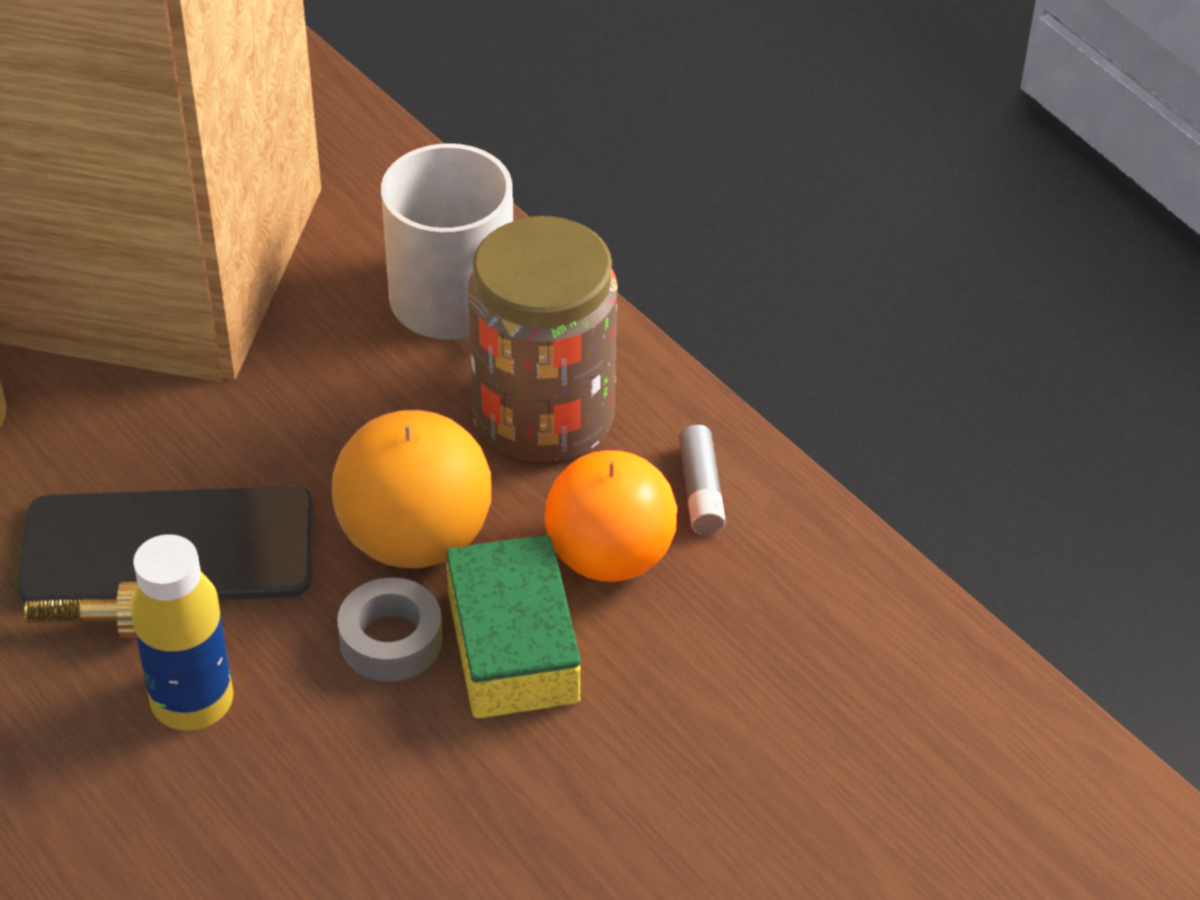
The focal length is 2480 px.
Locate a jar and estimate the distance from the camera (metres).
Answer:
(542, 338), 1.300 metres

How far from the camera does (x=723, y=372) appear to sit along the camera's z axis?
2.31m

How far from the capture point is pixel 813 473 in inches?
54.15

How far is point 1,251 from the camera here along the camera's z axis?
4.519 ft

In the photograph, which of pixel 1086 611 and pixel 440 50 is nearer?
pixel 1086 611

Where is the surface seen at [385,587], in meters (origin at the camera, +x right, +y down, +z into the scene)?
(-0.112, 0.072, 1.294)

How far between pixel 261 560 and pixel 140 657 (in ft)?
0.36

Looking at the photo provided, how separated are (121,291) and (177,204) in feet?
0.28

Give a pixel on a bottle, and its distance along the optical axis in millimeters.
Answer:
(179, 635), 1198 millimeters

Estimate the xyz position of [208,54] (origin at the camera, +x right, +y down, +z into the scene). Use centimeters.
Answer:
(-20.1, -20.3, 127.4)

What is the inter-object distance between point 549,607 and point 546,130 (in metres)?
1.34

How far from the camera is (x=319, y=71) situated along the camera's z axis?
1603 mm

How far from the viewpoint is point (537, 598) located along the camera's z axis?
1.27 meters

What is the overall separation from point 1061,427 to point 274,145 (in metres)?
1.06

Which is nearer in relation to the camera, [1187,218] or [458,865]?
[458,865]

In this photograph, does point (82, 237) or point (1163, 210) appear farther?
point (1163, 210)

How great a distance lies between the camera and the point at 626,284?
2.39m

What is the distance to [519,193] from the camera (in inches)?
97.55

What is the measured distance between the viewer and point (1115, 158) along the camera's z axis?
2.49 m
